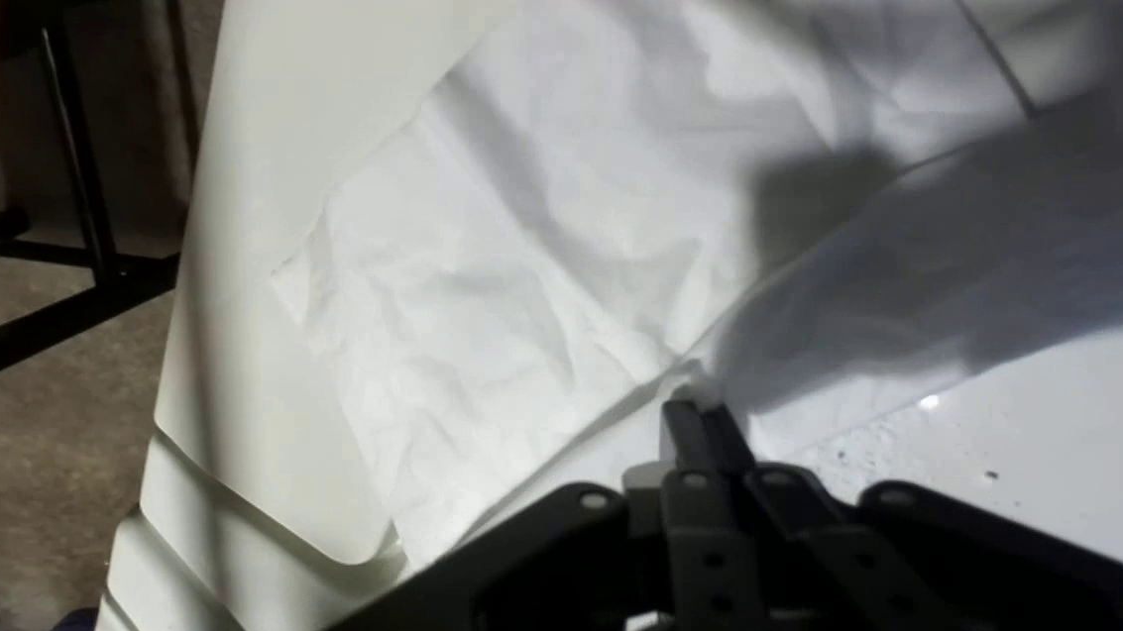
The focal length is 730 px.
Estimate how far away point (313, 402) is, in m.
0.258
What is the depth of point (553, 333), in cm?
20.3
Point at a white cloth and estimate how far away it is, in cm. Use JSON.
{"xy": [654, 137], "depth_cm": 17.4}
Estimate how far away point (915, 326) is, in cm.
17.8
